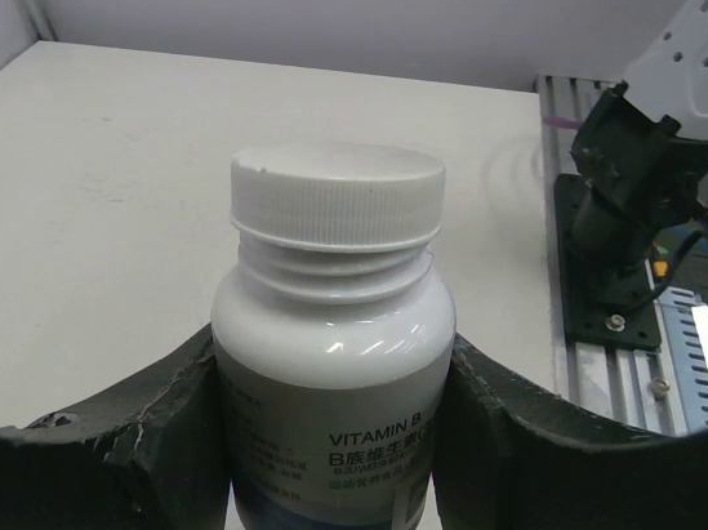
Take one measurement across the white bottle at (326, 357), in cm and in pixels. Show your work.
Actual size ≈ 4.4 cm
Opposite edges: (218, 357), (448, 357)
Apparent size = 448 - 218 = 230 px
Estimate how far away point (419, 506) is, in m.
0.118
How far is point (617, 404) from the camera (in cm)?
35.9
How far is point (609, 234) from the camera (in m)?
0.392
